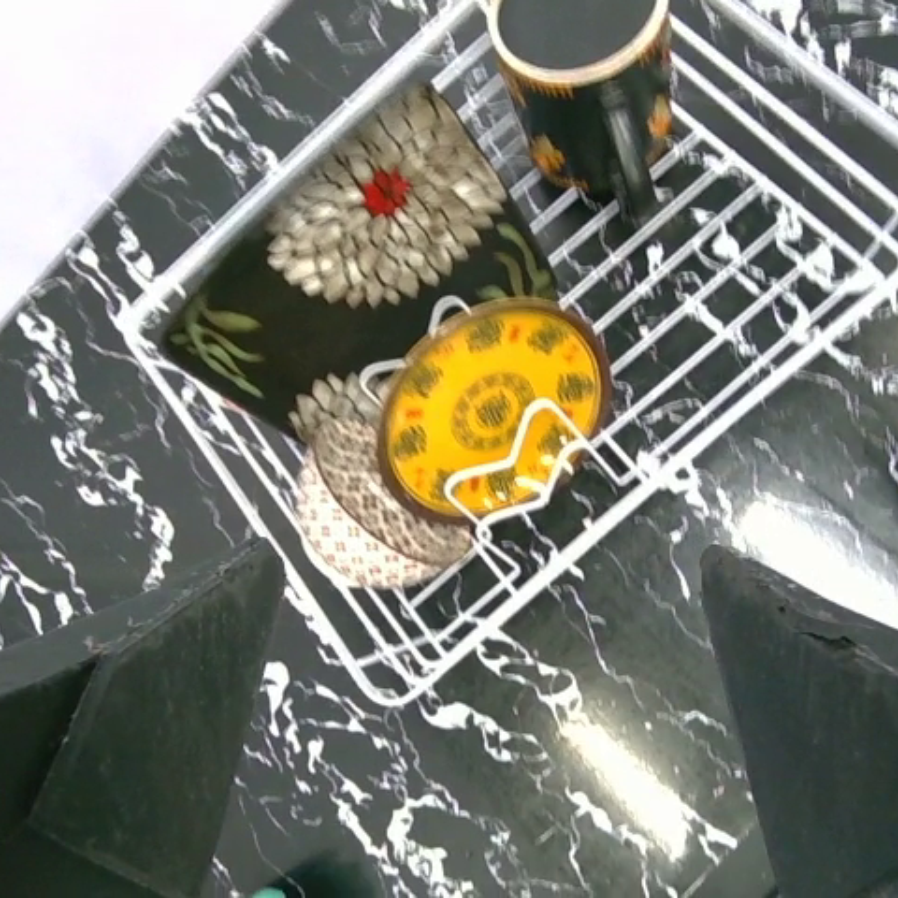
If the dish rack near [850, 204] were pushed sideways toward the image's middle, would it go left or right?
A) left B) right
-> A
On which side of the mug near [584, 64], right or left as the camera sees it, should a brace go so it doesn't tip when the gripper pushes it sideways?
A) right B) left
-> A
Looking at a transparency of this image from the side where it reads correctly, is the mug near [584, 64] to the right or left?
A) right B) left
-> A
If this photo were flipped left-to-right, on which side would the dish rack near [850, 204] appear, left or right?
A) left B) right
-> A
